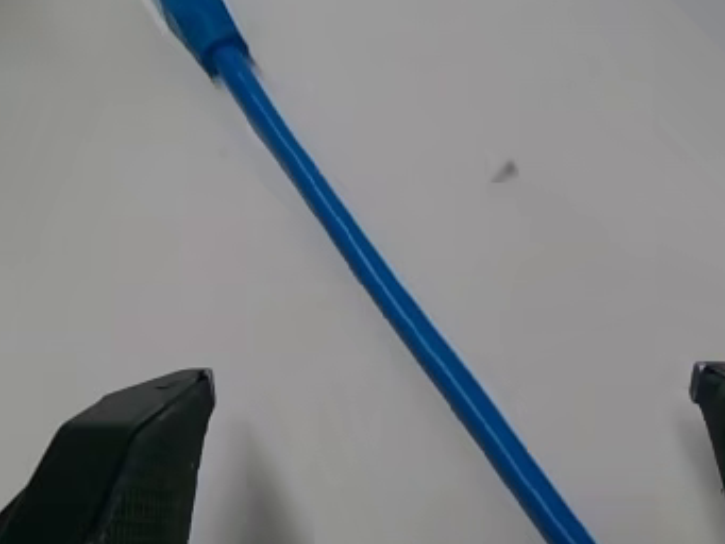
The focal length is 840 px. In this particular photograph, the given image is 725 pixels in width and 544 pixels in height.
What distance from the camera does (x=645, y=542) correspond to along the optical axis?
10.6cm

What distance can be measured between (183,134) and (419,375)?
0.217ft

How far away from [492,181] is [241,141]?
4.6 cm

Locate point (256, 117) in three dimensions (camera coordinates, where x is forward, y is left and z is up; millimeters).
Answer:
(155, 19, 28)

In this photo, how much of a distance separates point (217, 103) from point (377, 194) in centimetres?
3.8

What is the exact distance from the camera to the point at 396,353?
0.412 feet

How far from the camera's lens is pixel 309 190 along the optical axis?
144 mm

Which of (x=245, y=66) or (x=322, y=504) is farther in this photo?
(x=245, y=66)

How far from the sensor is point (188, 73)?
0.166 metres

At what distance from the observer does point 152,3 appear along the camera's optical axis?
0.584 feet

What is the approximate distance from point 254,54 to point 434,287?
0.217ft

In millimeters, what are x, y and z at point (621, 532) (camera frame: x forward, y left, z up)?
(107, -34, -34)

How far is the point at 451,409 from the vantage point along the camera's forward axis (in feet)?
0.393

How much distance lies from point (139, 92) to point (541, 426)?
3.91 inches

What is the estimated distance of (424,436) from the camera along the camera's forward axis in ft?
0.386

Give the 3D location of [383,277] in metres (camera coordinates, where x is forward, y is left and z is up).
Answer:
(0.132, -0.003, -0.001)

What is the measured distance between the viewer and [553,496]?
110mm

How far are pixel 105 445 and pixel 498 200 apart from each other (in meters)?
0.087

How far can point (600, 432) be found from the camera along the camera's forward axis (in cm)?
11.6
